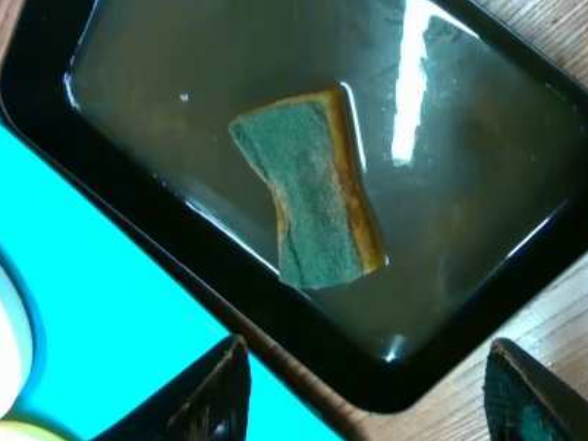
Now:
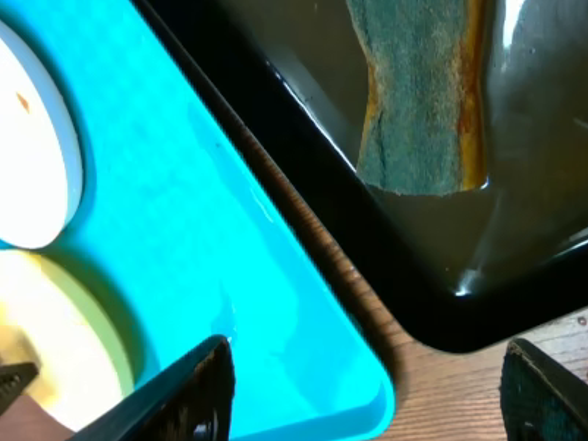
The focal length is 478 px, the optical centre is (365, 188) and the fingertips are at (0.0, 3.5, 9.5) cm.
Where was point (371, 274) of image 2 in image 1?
[313, 363]
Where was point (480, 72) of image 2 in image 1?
[356, 178]
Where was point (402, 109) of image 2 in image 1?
[301, 221]
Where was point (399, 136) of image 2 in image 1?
[305, 242]
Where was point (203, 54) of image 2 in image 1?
[129, 209]
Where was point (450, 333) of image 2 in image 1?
[392, 395]
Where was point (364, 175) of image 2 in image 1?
[285, 279]
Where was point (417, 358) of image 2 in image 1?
[376, 429]
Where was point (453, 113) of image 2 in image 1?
[343, 214]
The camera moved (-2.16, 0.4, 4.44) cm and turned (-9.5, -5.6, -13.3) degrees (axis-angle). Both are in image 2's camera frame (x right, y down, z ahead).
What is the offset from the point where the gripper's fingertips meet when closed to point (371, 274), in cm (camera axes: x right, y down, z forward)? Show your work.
In image 1: (313, 363)
Lens distortion: small
Corrected for the turn = (313, 363) rotated by (9.5, 5.6, 13.3) degrees = (333, 267)
Parallax in x = 333 − 371 = -38 px
Pixels from centre = 333 − 365 = -32 px
Depth = (focal length × move right − pixels from centre × move ahead) / parallax = (478 × (-2.16) − (-32) × 4.44) / (-38) = (-1032.48 − (-142.08)) / (-38) = -890.4 / (-38) = 23.4 cm
Right of the camera = (x − centre x) × depth / focal length = (371 − 365) × 23.4 / 478 = 0.3 cm
Down from the camera = (y − centre y) × depth / focal length = (274 − 188) × 23.4 / 478 = 4.2 cm
Offset = (right, down, depth) − fingertips = (0.3, 4.2, 23.4) − (0.0, 3.5, 9.5) = (0.3, 0.7, 13.9) cm
Is that point where the fingertips would close? no
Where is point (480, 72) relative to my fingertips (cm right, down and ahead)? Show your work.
In image 1: (356, 178)
Lens distortion: small
Corrected for the turn = (356, 178) rotated by (9.5, 5.6, 13.3) degrees = (415, 102)
Parallax in x = 415 − 480 = -65 px
Pixels from centre = 415 − 365 = 50 px
Depth = (focal length × move right − pixels from centre × move ahead) / parallax = (478 × (-2.16) − 50 × 4.44) / (-65) = (-1032.48 − 222) / (-65) = -1254.48 / (-65) = 19.3 cm
Right of the camera = (x − centre x) × depth / focal length = (480 − 365) × 19.3 / 478 = 4.6 cm
Down from the camera = (y − centre y) × depth / focal length = (72 − 188) × 19.3 / 478 = -4.7 cm
Offset = (right, down, depth) − fingertips = (4.6, -4.7, 19.3) − (0.0, 3.5, 9.5) = (4.6, -8.2, 9.8) cm
Is that point where the fingertips would close? no
